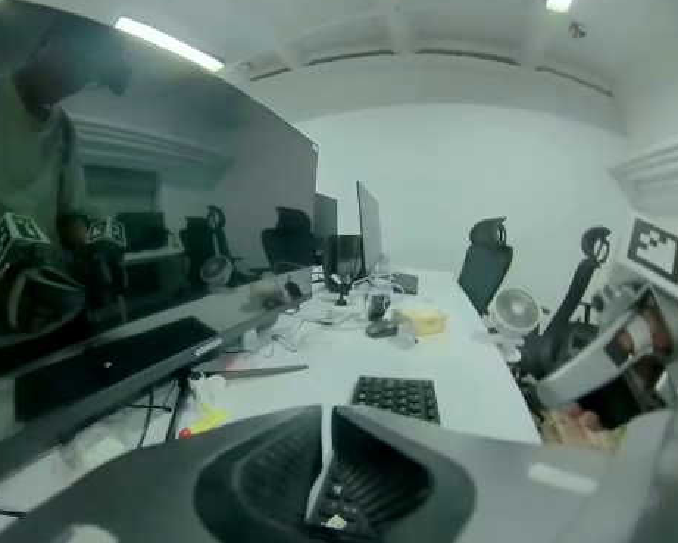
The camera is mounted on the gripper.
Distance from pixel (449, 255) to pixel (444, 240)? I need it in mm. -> approx. 162 mm
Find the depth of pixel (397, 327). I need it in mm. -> approx. 552 mm
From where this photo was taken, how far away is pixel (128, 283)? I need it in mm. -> approx. 159 mm
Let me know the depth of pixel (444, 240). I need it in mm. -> approx. 2259 mm
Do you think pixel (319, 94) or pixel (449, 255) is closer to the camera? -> pixel (449, 255)
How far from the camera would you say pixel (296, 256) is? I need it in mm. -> approx. 458 mm
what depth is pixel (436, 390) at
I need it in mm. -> approx. 340 mm
